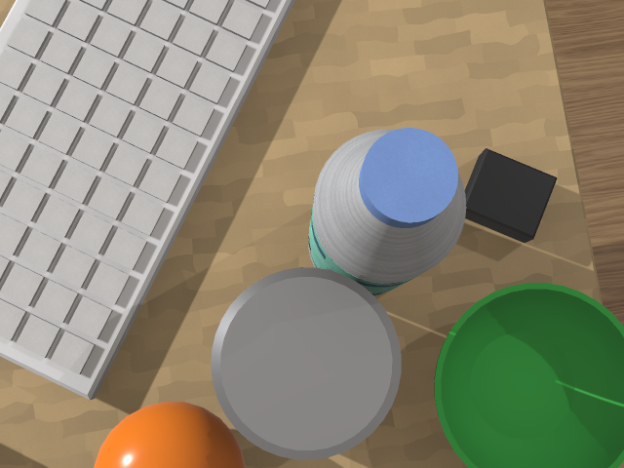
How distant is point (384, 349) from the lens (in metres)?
0.320

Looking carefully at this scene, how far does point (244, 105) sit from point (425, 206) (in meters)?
0.209

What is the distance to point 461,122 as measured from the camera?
1.460 feet

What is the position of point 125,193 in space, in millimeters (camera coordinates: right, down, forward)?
(-94, -20, 419)

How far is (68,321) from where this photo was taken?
0.414 m

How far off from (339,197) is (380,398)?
81 mm

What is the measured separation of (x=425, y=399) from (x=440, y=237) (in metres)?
0.157

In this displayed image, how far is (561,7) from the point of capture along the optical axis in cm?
119.7

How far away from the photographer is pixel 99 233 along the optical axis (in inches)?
16.40

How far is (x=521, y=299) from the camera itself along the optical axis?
1.356 ft

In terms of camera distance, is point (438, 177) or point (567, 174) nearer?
point (438, 177)

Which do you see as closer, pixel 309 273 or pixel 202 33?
pixel 309 273

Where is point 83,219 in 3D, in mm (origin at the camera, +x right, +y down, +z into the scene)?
(-115, -7, 417)

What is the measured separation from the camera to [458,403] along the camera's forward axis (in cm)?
41.6

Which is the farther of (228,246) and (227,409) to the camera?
(228,246)

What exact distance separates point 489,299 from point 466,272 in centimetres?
3.9

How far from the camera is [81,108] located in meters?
0.424

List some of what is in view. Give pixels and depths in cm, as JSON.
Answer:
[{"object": "can", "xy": [306, 364], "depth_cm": 31.8}, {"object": "bowl", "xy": [533, 381], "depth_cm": 42.4}]
